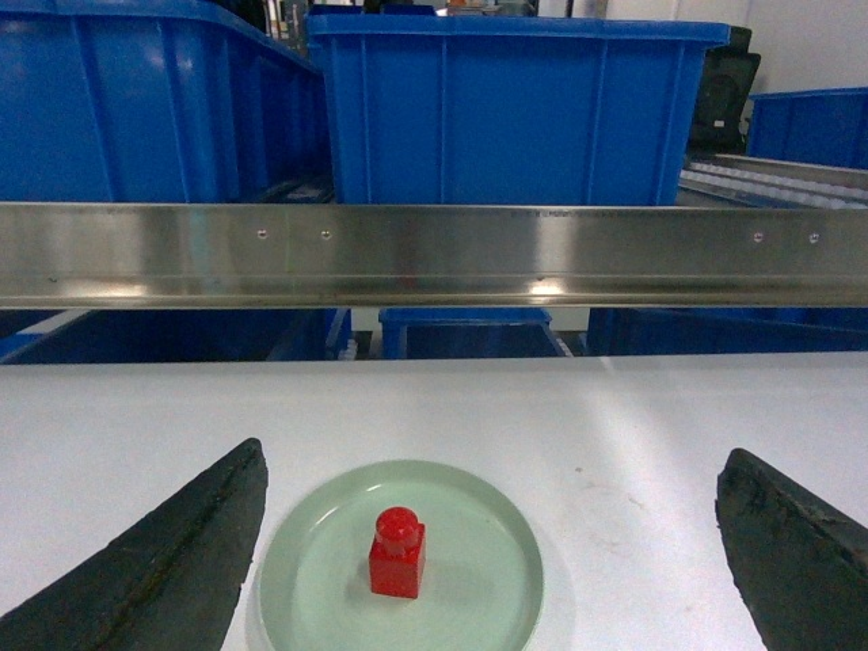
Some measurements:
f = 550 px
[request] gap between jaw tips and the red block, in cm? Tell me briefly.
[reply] 25.5cm in a straight line.
